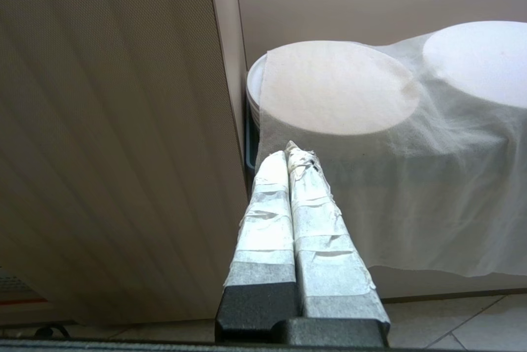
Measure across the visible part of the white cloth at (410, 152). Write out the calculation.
Real size ~ 39.7 cm
Edges: (410, 38), (410, 270)
Size in pixels = 270 - 38 = 232 px
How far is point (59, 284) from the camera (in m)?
0.548
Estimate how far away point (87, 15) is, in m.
0.238
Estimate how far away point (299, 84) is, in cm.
43.5
